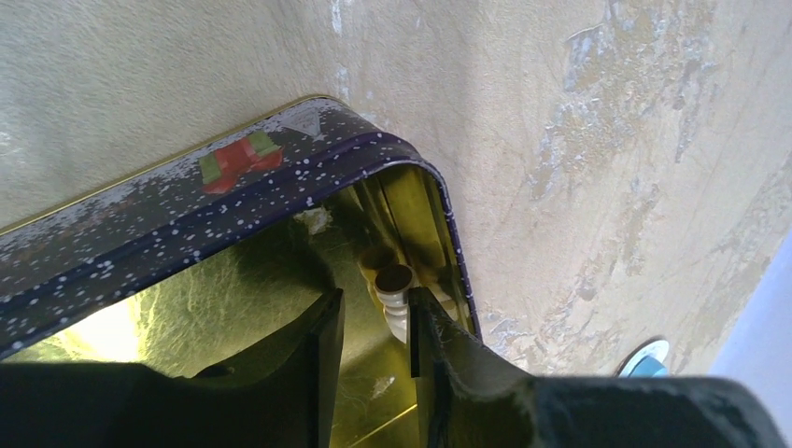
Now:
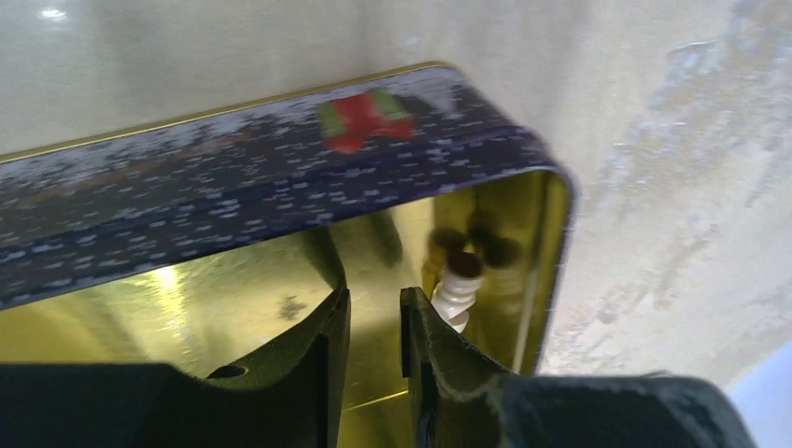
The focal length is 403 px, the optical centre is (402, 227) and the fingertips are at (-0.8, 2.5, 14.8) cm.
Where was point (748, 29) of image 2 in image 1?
[623, 11]
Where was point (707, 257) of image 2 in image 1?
[659, 215]
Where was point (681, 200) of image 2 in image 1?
[617, 167]
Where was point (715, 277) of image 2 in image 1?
[672, 234]
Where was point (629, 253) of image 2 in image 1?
[588, 226]
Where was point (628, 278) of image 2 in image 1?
[594, 251]
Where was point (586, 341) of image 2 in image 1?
[575, 321]
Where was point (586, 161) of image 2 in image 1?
[523, 148]
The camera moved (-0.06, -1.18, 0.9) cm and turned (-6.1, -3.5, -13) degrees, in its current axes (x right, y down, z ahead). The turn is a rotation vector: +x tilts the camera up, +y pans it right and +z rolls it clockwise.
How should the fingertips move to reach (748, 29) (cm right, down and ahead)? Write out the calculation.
Same point in image 1: (623, 11)
Lens distortion: small
Corrected for the turn = (623, 11) rotated by (6.1, 3.5, 13) degrees = (724, 8)
Shift in x = 724 − 748 = -24 px
Pixels from centre = 724 − 402 = 322 px
Depth = (focal length × move right − pixels from centre × move ahead) ÷ shift = (403 × (-0.06) − 322 × 0.9) ÷ (-24) = (-24.18 − 289.8) ÷ (-24) = -313.98 ÷ (-24) = 13.1 cm
Right of the camera ≈ 11.4 cm
Down from the camera ≈ -6.5 cm
Offset = (right, down, depth) − fingertips = (11.4, -6.5, 13.1) − (-0.8, 2.5, 14.8) = (12.2, -9.0, -1.7) cm
If I closed now, would that point be between the fingertips? no
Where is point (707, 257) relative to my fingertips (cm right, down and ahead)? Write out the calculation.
Same point in image 1: (659, 215)
Lens distortion: small
Corrected for the turn = (659, 215) rotated by (6.1, 3.5, 13) degrees = (696, 235)
Shift in y = 235 − 257 = -22 px
Pixels from centre = 235 − 227 = 8 px
Depth = (focal length × move down − pixels from centre × move ahead) ÷ shift = (403 × (-1.18) − 8 × 0.9) ÷ (-22) = (-475.54 − 7.2) ÷ (-22) = -482.74 ÷ (-22) = 21.9 cm
Right of the camera ≈ 16.8 cm
Down from the camera ≈ 1.6 cm
Offset = (right, down, depth) − fingertips = (16.8, 1.6, 21.9) − (-0.8, 2.5, 14.8) = (17.6, -0.9, 7.1) cm
If I closed now, would that point be between the fingertips? no
